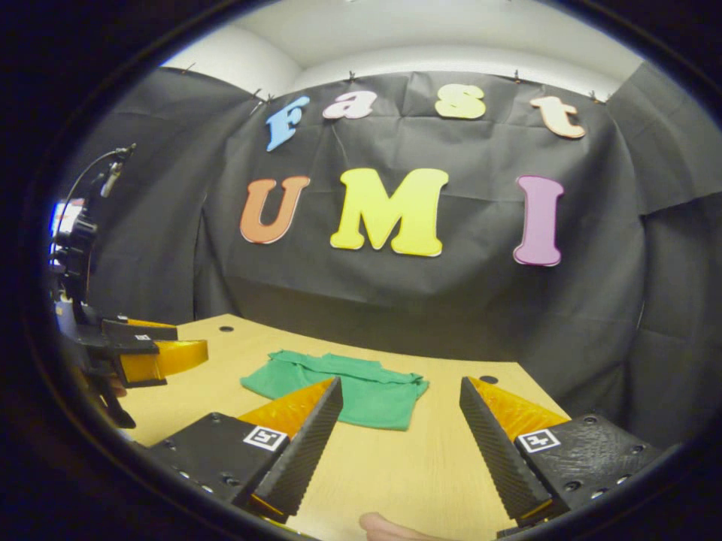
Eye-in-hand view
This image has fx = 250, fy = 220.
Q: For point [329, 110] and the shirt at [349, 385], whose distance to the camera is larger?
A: point [329, 110]
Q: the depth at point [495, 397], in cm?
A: around 9.8 cm
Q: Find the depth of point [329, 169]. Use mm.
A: around 842 mm
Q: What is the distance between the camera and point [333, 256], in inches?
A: around 30.3 in
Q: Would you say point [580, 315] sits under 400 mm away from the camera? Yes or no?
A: no
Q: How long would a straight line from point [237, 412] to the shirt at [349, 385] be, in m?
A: around 0.276 m
